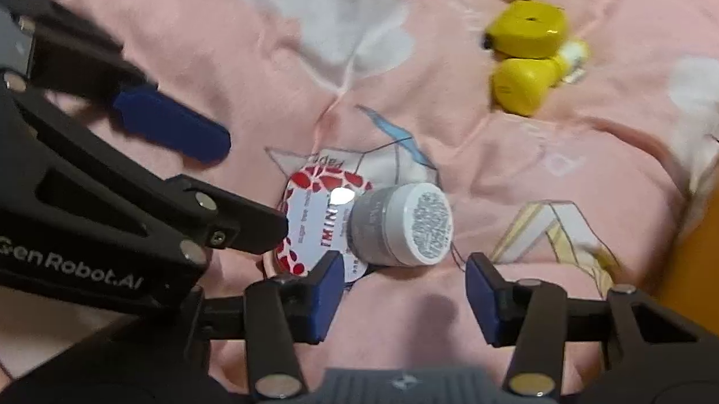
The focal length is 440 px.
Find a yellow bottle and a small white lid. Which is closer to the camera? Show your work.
Yellow bottle: at (530, 29), depth ≈ 27.5 cm
Small white lid: at (418, 216), depth ≈ 19.6 cm
Compare the depths: 19.6 < 27.5
Closer: small white lid
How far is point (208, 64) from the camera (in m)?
0.187
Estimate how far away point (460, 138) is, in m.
0.260
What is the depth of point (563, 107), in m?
0.276
